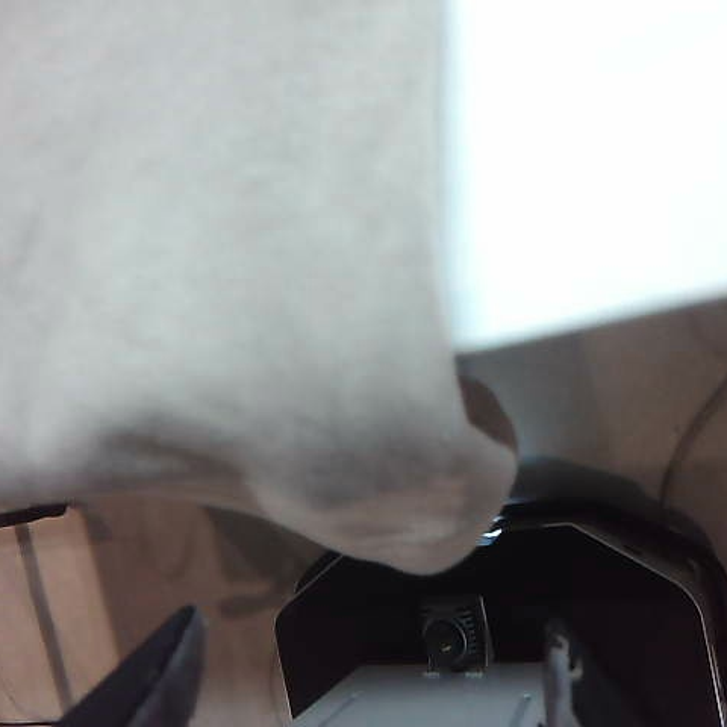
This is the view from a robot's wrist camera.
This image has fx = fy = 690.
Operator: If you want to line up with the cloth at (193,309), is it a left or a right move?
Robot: For the cloth at (193,309), it's left.
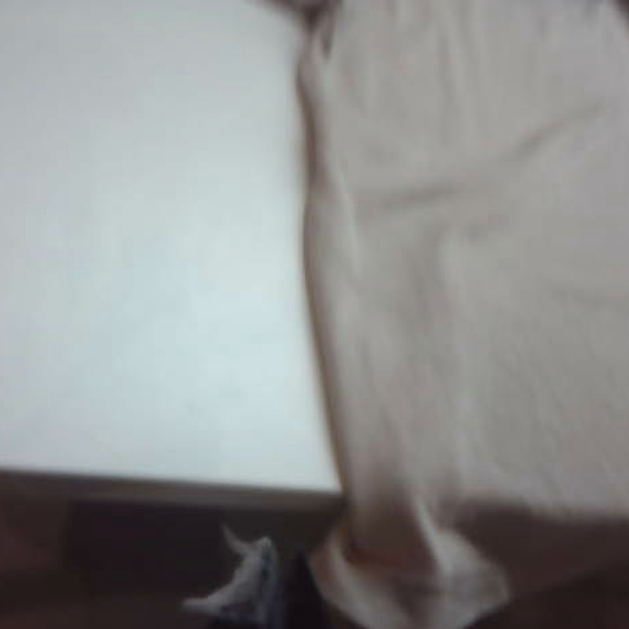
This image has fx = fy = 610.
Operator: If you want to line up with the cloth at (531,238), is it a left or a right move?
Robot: For the cloth at (531,238), it's right.
